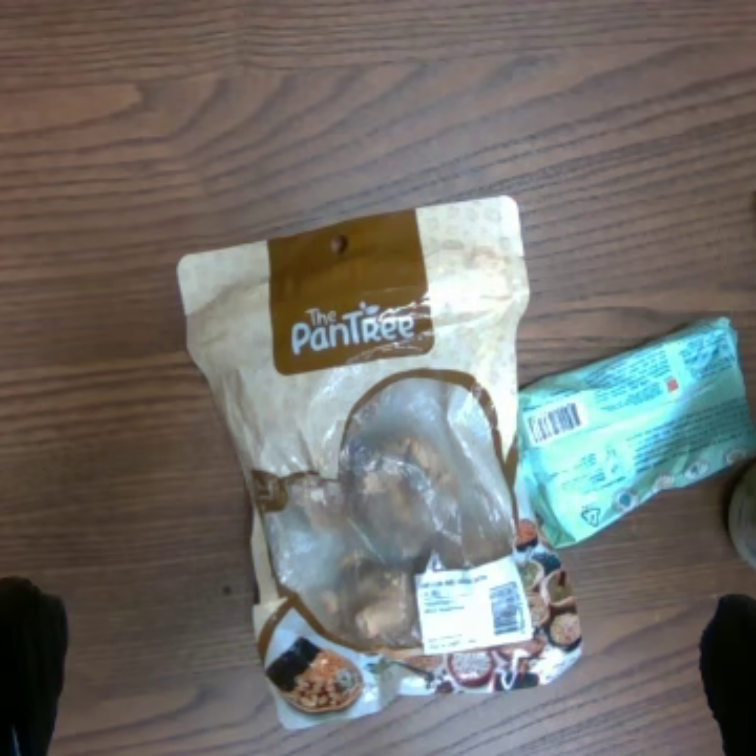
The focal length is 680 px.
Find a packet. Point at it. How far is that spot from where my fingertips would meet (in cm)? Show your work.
Where the fingertips would meet: pixel (374, 621), depth ~ 9.5 cm
Packet: pixel (351, 316), depth ~ 29.0 cm
Ahead = object depth - fingertip depth = 29.0 - 9.5 = 19.5 cm
Right of the fingertips ~ -1.2 cm
Down from the fingertips ~ -6.1 cm
Total distance = sqrt(ahead**2 + right**2 + down**2) = sqrt(19.5**2 + (-1.2)**2 + (-6.1)**2) = 20.5 cm
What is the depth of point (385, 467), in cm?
30.0
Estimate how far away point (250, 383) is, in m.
0.295
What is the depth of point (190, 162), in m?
0.312
